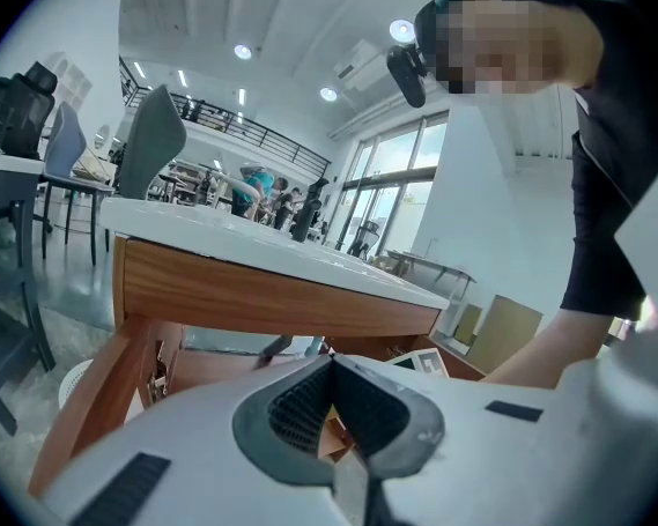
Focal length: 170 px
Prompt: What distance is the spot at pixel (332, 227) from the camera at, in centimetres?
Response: 553.5 centimetres

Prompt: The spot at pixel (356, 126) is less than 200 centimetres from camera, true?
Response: no

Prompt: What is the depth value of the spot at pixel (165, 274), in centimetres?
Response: 11.8 centimetres

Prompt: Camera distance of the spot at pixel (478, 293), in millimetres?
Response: 1771 millimetres

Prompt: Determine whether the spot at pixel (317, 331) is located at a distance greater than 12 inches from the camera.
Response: no

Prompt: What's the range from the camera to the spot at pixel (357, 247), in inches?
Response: 117.7 inches

